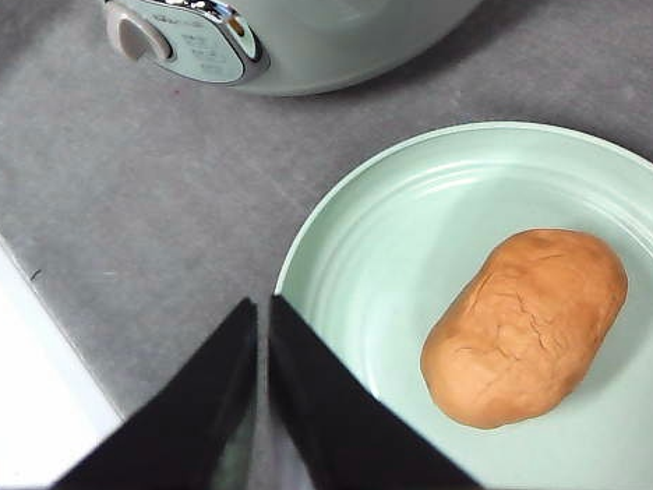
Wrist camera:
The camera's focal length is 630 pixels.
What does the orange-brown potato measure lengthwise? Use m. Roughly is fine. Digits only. 0.09
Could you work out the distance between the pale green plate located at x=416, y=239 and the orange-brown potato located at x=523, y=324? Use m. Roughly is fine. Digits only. 0.08
